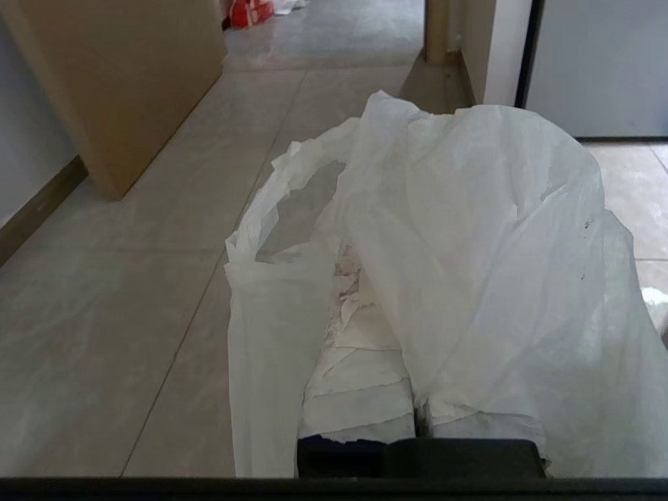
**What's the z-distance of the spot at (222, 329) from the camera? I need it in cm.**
98.6

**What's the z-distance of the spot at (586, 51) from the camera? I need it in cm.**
120.5

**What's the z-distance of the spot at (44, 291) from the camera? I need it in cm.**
113.2

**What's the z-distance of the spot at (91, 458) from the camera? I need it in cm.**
80.1

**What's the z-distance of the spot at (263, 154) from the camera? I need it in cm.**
151.2

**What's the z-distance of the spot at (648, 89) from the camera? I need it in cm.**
124.9

